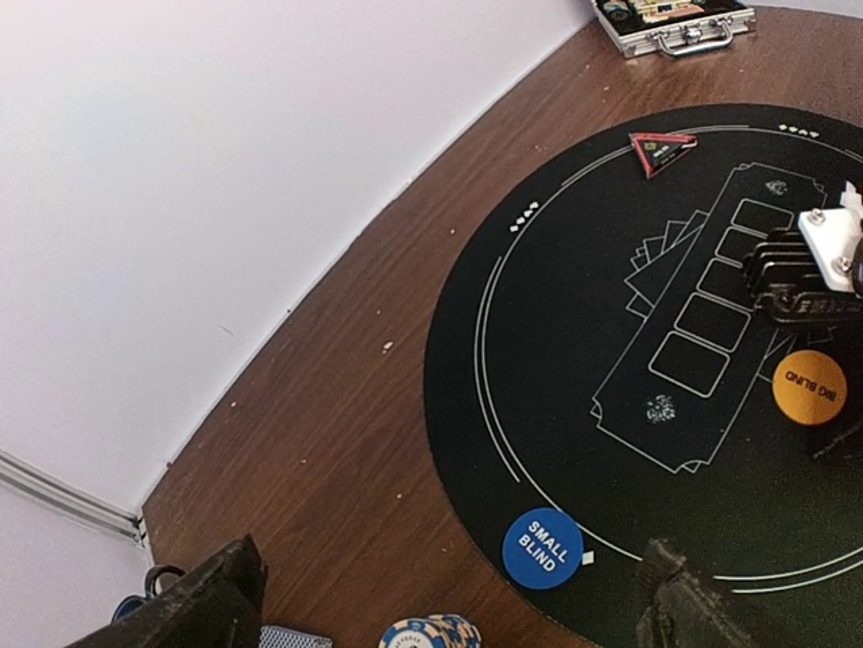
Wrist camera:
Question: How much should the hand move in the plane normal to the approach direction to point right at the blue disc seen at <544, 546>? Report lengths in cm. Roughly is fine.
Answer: right by 6, down by 12

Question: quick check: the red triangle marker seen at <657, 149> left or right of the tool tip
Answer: right

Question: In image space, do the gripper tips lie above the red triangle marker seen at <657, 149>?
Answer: no

